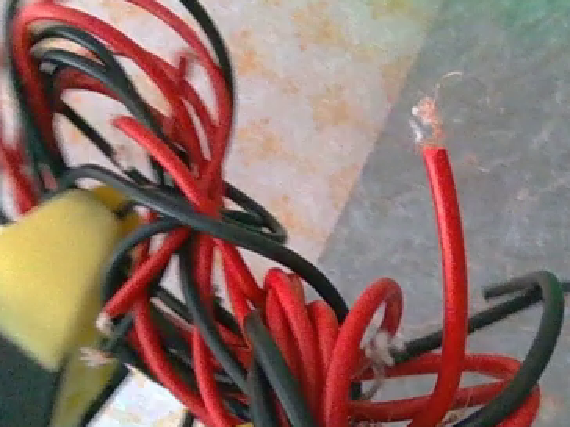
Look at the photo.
<question>camera to the surface at 387,272 distance pls</question>
<answer>Around 522mm.</answer>
<question>camera to the surface at 378,22 distance pls</question>
<answer>Around 699mm.</answer>
<question>camera to the surface at 434,241 distance pls</question>
<answer>Around 481mm.</answer>
<question>camera to the surface at 252,41 distance pls</question>
<answer>Around 663mm.</answer>
